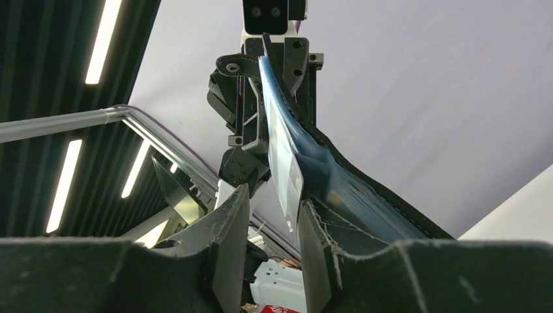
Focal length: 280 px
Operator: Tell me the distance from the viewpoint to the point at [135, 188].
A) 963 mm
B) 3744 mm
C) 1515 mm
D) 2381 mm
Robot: B
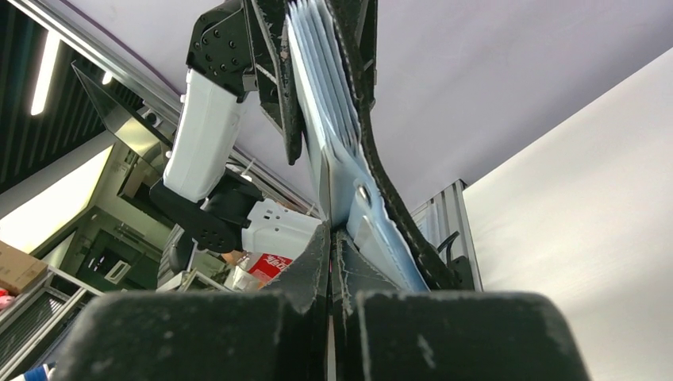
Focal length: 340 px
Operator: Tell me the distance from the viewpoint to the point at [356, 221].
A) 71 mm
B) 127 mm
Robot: B
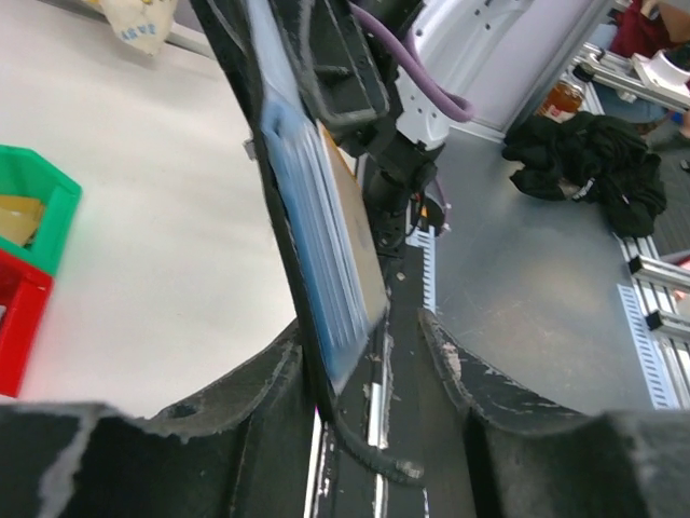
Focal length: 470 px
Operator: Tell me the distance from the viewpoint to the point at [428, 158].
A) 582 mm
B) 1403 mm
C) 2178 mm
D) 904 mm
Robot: A
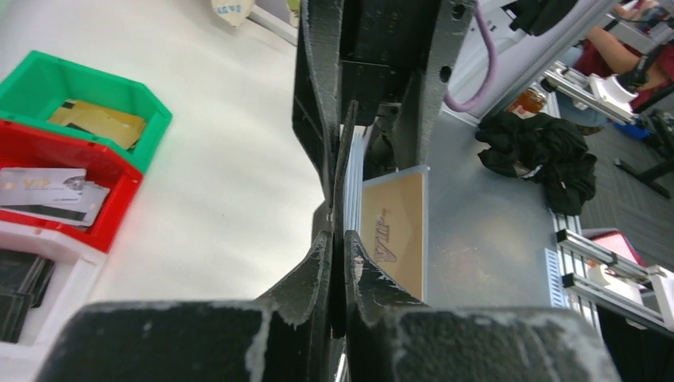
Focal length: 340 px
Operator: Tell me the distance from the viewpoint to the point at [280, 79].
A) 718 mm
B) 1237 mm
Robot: A
